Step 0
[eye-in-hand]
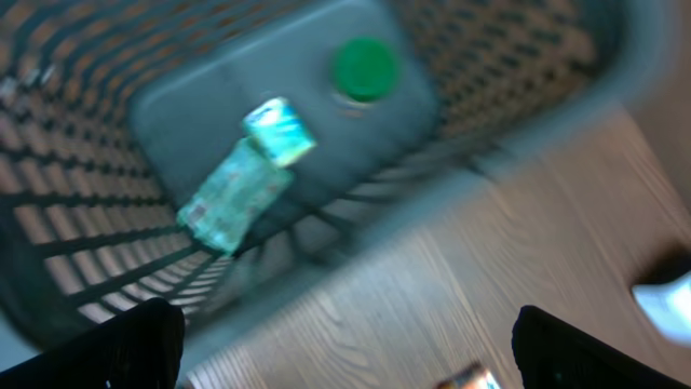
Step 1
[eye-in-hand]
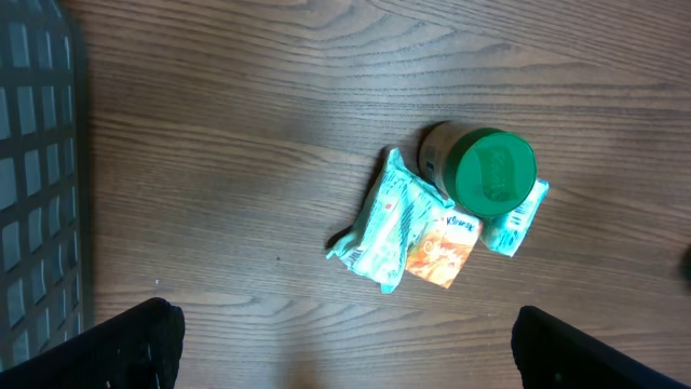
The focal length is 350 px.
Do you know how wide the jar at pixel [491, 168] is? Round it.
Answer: 0.06 meters.
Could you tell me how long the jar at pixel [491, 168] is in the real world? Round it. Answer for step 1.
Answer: 0.10 meters.
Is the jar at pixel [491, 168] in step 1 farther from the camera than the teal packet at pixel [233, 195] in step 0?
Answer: No.
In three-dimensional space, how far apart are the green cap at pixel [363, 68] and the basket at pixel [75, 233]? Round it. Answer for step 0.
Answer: 0.29 meters.
